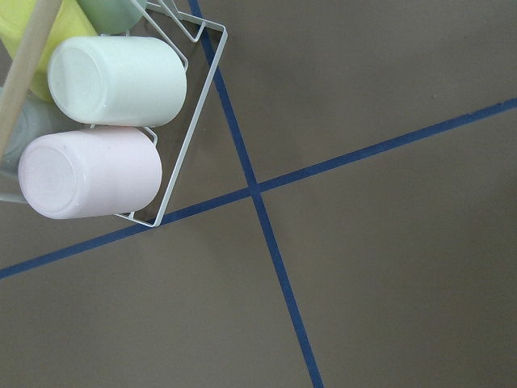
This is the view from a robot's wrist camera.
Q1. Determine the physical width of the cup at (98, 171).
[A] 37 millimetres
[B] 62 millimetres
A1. [B] 62 millimetres

